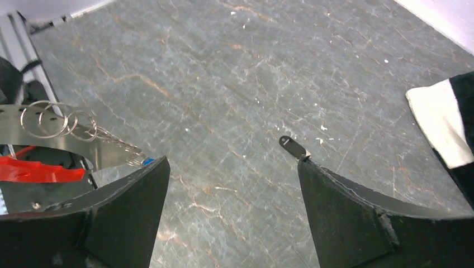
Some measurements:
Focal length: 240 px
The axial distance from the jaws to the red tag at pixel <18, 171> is 1.2 centimetres.
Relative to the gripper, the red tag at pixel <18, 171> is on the left.
